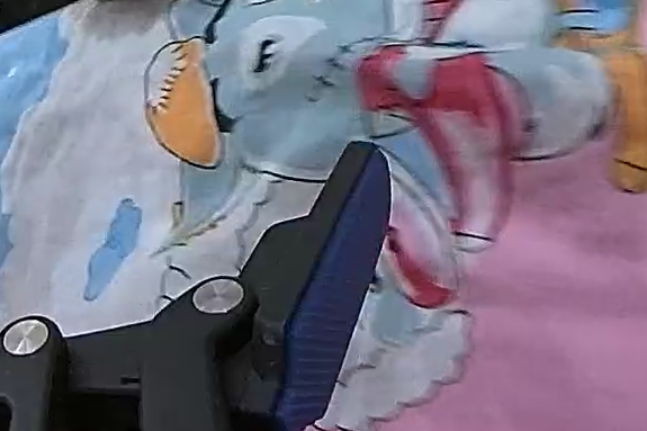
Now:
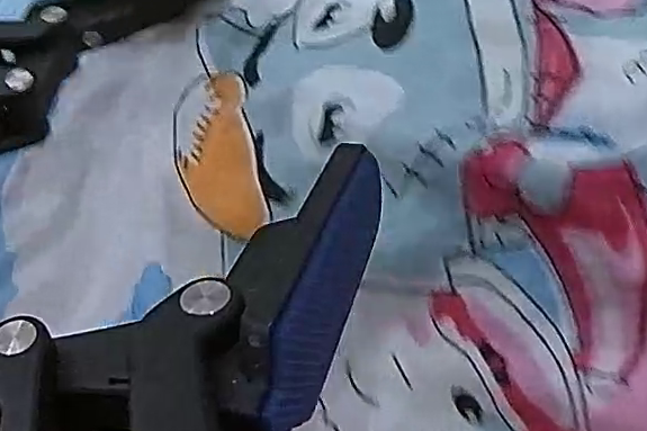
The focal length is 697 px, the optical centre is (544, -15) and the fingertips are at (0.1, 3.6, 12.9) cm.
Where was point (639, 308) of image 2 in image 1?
[501, 174]
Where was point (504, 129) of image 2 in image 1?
[395, 42]
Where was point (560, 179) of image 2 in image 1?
[426, 69]
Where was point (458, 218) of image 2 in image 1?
[356, 115]
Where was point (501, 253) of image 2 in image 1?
[389, 140]
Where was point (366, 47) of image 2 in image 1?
out of view
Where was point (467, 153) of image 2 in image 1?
[360, 59]
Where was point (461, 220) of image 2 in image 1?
[358, 115]
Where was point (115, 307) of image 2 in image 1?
[94, 244]
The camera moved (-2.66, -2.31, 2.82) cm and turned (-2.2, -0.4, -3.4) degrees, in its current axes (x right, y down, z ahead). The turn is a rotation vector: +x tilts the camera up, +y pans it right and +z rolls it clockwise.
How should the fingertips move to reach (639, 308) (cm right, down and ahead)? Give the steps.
Match in image 1: (501, 174)
Lens distortion: too large to triangulate
Depth by eye ≈ 11.0 cm
Right of the camera ≈ 1.6 cm
Down from the camera ≈ 5.6 cm
From the fingertips = (right, down, depth) − fingertips = (1.6, 5.6, 11.0) − (0.1, 3.6, 12.9) = (1.5, 2.0, -1.9) cm
Would the fingertips close on that exact spot? maybe
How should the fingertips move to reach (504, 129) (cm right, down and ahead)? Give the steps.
Match in image 1: (395, 42)
Lens distortion: small
With the camera's turn undone = (395, 42) rotated by (2.2, 0.4, 3.4) degrees = (398, 6)
Parallax in y = 6 − 129 = -123 px
Pixels from centre = 6 − (-15) = 21 px
Depth = (focal length × move down − pixels from centre × move ahead) ÷ parallax = (697 × (-2.31) − 21 × 2.82) ÷ (-123) = (-1610.07 − 59.22) ÷ (-123) = -1669.29 ÷ (-123) = 13.6 cm
Right of the camera = (x − centre x) × depth ÷ focal length = (504 − 544) × 13.6 ÷ 697 = -0.8 cm
Down from the camera = (y − centre y) × depth ÷ focal length = (129 − (-15)) × 13.6 ÷ 697 = 2.8 cm
From the fingertips = (right, down, depth) − fingertips = (-0.8, 2.8, 13.6) − (0.1, 3.6, 12.9) = (-0.9, -0.8, 0.7) cm
Would the fingertips close on that exact spot? maybe
